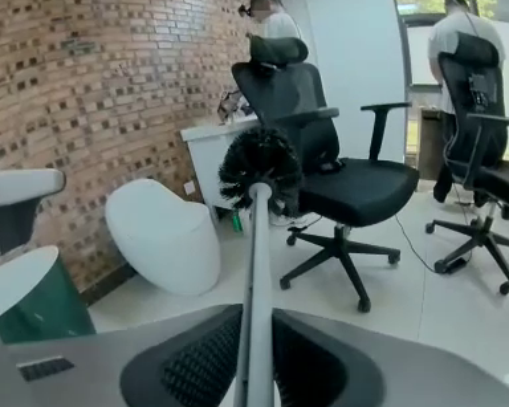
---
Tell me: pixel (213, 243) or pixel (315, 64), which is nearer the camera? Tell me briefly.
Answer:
That would be pixel (213, 243).
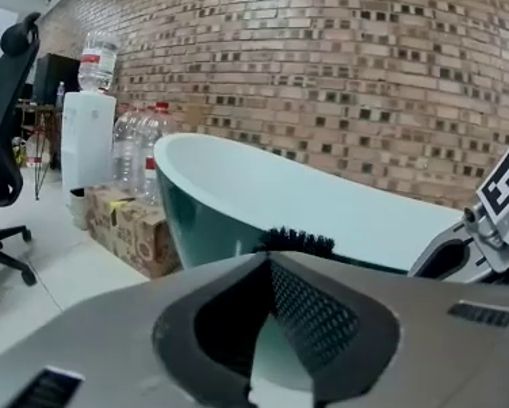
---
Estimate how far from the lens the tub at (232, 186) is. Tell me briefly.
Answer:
The depth is 810 mm.
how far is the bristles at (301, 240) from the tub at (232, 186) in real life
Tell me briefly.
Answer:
They're about 604 mm apart.
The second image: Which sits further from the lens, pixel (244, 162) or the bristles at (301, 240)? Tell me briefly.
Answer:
Pixel (244, 162).
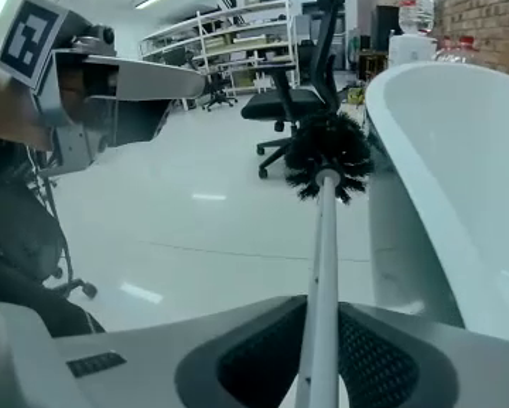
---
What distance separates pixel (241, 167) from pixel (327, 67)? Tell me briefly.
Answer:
864 mm
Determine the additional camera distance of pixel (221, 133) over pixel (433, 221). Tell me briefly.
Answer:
I'd say 2177 mm.
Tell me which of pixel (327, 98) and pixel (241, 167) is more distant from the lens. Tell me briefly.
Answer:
That would be pixel (241, 167).
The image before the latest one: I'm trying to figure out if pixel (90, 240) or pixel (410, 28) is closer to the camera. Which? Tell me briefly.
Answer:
Pixel (410, 28) is nearer.
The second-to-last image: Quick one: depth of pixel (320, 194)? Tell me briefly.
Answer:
It's 871 mm away.
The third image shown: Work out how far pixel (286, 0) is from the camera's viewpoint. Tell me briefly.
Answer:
Roughly 3170 mm.
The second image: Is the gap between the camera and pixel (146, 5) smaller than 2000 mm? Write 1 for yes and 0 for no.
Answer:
1
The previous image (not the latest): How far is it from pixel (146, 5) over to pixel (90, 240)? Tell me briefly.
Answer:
roughly 1682 mm
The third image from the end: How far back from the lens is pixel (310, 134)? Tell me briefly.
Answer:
Looks like 954 mm.
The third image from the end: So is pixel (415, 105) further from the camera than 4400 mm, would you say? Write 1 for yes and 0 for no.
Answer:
0
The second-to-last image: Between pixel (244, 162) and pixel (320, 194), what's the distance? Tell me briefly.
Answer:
It comes to 357 mm.
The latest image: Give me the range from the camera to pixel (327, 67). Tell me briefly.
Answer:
Close to 1029 mm.
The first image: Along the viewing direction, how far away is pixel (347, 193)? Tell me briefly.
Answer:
Roughly 647 mm.
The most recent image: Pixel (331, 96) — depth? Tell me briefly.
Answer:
It's 1067 mm away.
